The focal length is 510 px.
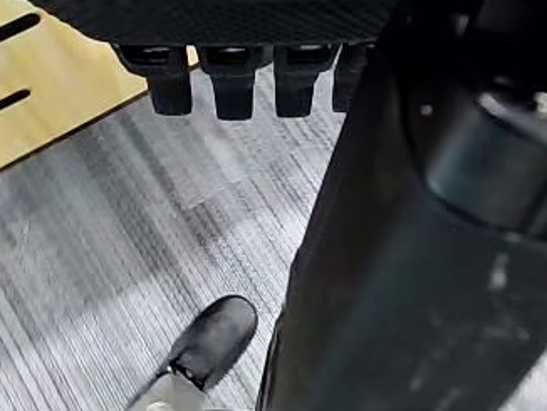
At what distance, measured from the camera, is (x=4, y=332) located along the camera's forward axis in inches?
24.33

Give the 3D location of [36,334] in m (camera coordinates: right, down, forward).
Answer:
(-0.286, 0.155, 0.621)

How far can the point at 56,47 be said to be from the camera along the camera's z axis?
446 millimetres

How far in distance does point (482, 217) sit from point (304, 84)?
9.4 centimetres

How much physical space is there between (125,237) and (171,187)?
88 mm

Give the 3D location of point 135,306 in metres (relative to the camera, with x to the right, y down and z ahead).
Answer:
(-0.171, 0.124, 0.636)

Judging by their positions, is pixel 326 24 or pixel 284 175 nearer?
pixel 326 24

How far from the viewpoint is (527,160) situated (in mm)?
44

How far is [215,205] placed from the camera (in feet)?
2.200

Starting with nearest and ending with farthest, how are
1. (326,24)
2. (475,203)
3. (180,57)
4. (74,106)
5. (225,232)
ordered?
(475,203), (326,24), (180,57), (74,106), (225,232)

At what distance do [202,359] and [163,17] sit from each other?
55.3 centimetres

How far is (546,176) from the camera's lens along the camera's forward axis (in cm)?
4.4

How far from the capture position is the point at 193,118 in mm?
694

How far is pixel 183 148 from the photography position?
0.684m

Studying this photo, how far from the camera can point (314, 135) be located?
0.704 meters

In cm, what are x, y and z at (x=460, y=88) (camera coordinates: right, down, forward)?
(1.7, -1.0, 4.5)

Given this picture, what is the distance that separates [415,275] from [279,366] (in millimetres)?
34

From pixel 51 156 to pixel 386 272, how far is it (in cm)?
68.5

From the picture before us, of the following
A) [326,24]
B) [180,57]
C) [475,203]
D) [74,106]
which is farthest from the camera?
[74,106]

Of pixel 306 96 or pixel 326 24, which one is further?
pixel 306 96

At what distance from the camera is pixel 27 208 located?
0.649 meters

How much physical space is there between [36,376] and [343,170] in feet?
2.151
